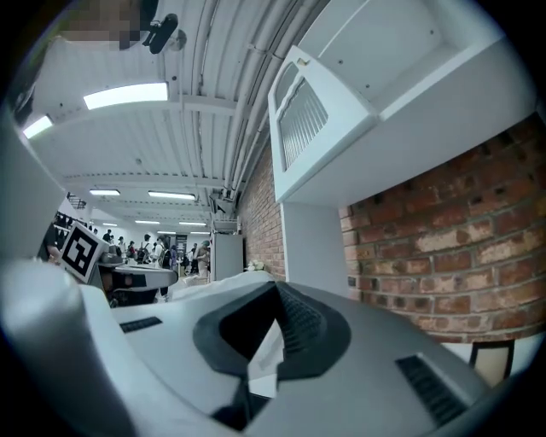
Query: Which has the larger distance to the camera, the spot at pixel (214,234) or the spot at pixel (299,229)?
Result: spot at pixel (214,234)
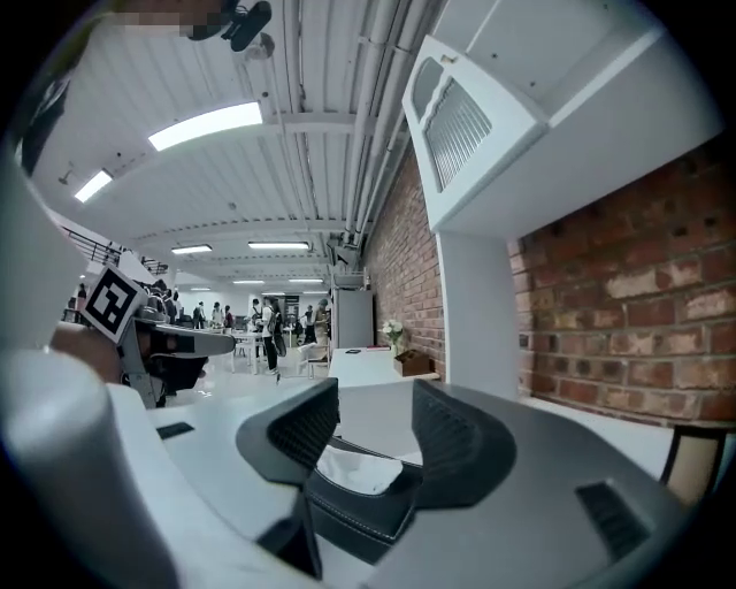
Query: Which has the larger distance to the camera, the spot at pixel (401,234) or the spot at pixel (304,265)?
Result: spot at pixel (304,265)
